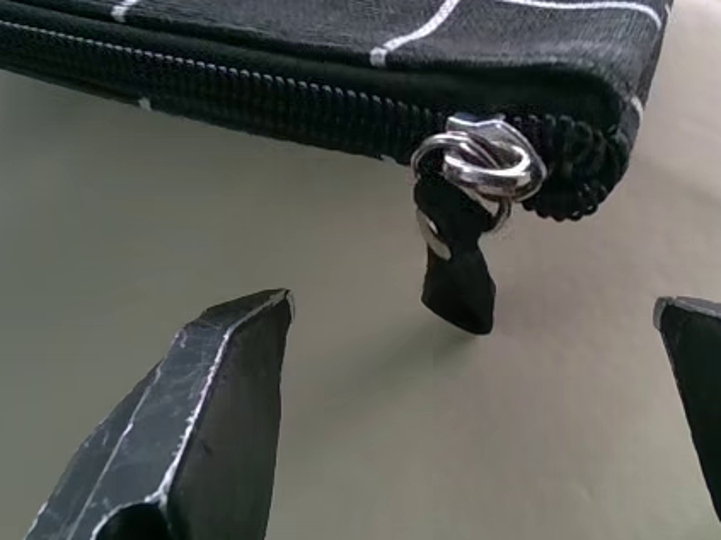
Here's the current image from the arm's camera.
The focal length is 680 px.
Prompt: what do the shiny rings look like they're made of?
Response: they look like silvery metal.

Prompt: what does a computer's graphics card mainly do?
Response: renders images for the display

Prompt: How far does the camera sit from the zipper pull strap located at x=457, y=258? [cm]
Response: 9.5 centimetres

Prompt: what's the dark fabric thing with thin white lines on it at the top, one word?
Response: pouch

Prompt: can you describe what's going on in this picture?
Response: a dark fabric item with white lines and a black zipper is at the top of the view, over a plain beige surface. a short black tab hangs from shiny rings on the zipper. two dark, scuffed gripper fingers reach in from the bottom, spread apart and not holding anything.

